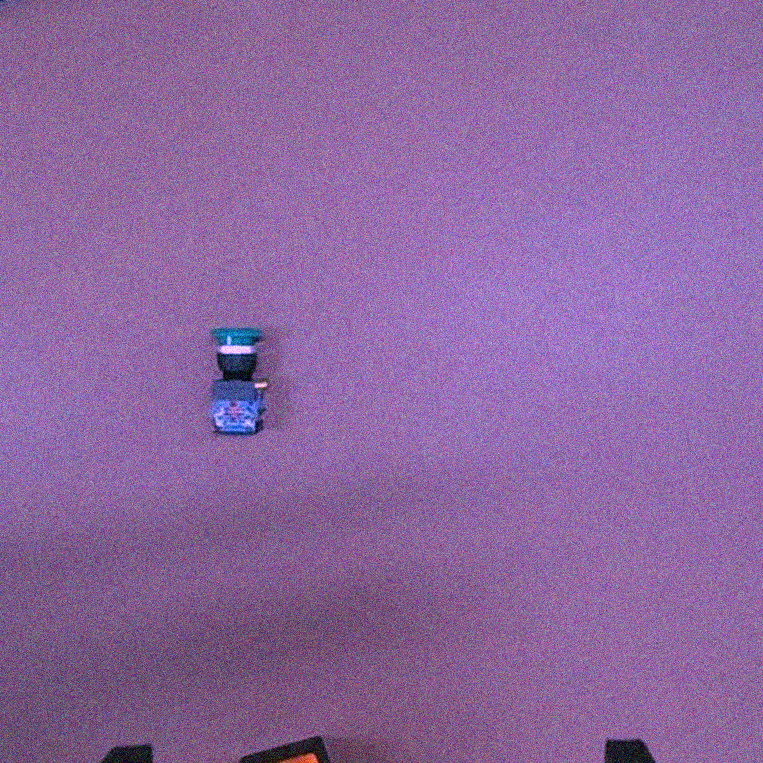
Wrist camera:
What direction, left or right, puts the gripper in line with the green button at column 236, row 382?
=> left
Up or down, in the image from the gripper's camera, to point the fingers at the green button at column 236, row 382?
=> up
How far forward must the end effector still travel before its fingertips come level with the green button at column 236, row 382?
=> 41.7 cm
